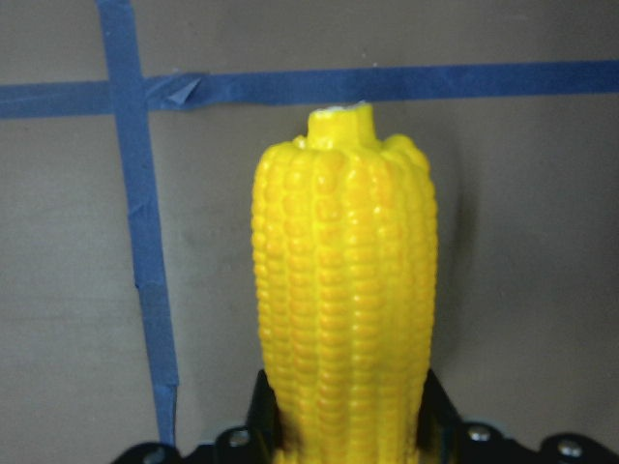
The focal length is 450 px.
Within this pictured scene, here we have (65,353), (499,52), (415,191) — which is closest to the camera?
(415,191)

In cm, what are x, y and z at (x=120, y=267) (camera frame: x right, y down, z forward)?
(-6.6, 1.2, 15.6)

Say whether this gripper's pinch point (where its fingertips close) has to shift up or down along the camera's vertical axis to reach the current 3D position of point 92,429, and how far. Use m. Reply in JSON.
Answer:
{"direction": "down", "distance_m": 0.019}

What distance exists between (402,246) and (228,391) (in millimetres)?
98

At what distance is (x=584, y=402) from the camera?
0.18 metres

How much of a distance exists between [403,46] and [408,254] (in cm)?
6.8

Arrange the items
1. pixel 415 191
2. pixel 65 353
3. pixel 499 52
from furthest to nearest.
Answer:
pixel 65 353
pixel 499 52
pixel 415 191

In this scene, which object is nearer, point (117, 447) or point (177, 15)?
point (177, 15)

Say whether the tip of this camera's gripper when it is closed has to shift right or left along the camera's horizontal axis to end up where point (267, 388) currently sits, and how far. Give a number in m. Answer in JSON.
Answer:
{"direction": "left", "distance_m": 0.026}

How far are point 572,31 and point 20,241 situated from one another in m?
0.19

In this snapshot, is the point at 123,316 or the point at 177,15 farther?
the point at 123,316

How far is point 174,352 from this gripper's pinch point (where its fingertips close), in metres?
0.06

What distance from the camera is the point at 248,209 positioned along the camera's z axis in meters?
0.15

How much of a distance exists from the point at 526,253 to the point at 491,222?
0.02 metres

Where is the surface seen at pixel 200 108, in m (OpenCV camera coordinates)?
(-0.035, -0.040, 0.142)

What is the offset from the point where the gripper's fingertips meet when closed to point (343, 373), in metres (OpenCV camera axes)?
(-0.003, -0.020, -0.040)

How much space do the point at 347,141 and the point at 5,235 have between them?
0.394ft

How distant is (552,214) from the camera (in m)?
0.16

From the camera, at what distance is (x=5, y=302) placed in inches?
6.20

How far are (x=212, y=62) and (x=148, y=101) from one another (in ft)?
0.08

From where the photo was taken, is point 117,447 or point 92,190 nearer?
point 92,190

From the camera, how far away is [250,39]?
0.14 metres

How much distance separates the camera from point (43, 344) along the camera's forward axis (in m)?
0.16

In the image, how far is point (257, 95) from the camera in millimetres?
142

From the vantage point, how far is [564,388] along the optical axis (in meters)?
0.18

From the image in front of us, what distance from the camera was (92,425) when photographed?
173mm

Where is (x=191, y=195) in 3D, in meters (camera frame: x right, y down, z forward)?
(-0.040, -0.013, 0.150)
